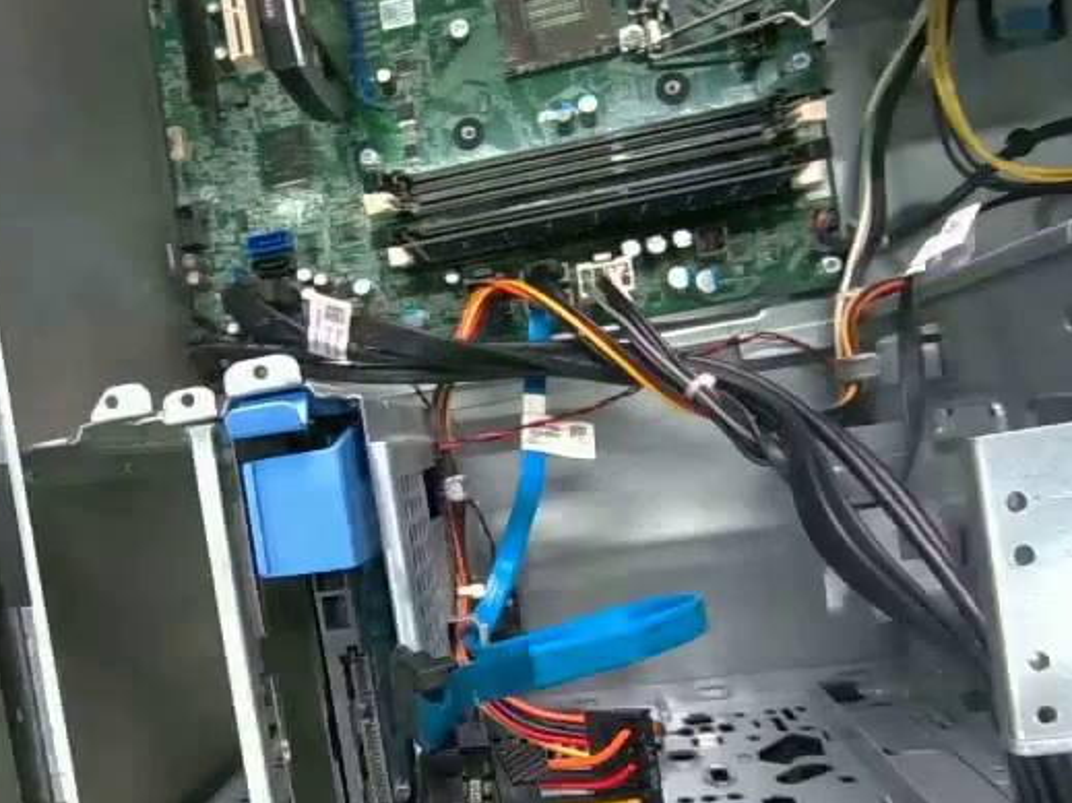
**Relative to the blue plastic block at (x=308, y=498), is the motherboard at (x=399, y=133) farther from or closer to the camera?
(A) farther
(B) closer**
A

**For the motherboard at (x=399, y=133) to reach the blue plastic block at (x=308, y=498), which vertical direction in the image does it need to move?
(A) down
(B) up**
A

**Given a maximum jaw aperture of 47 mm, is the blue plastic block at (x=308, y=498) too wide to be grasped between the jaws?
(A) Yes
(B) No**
B

